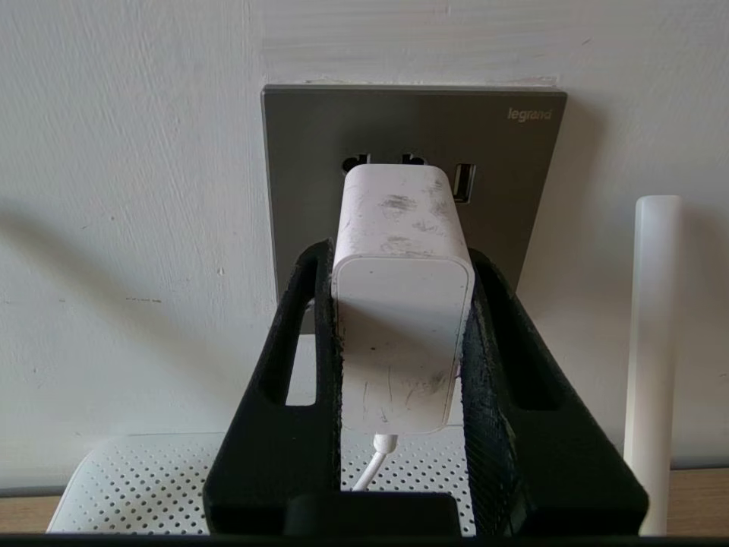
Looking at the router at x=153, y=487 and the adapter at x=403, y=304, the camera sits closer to the adapter.
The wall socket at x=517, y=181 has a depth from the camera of 16.0 centimeters.
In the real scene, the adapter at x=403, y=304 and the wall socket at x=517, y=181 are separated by 7.7 centimeters, point to point.
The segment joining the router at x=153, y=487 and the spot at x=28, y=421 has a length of 6.8 centimeters.
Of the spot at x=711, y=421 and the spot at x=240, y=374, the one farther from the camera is the spot at x=711, y=421.
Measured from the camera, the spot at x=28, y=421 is 20.9 centimeters away.
